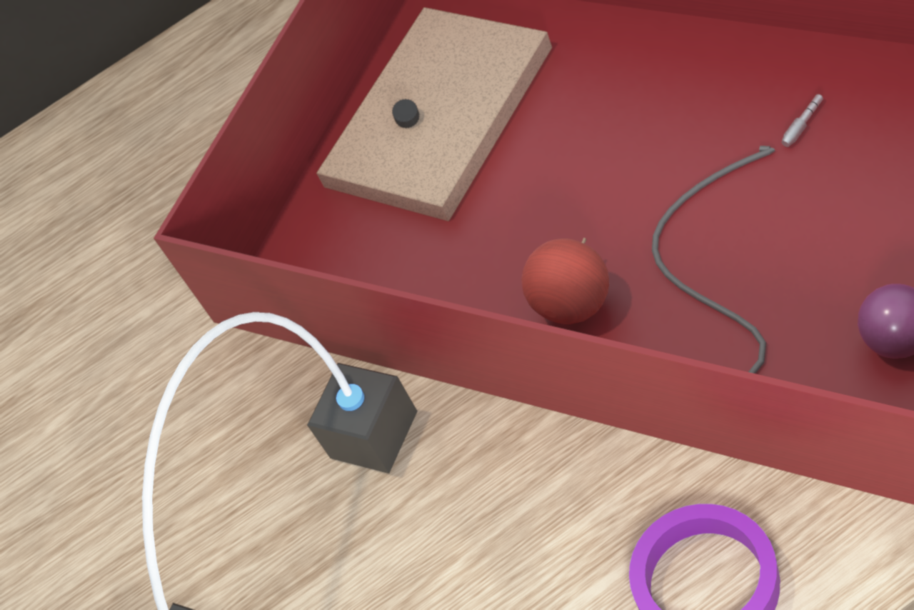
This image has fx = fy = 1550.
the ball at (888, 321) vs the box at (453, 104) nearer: ball
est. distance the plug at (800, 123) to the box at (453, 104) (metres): 0.29
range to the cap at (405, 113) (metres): 1.31
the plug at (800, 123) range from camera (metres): 1.22
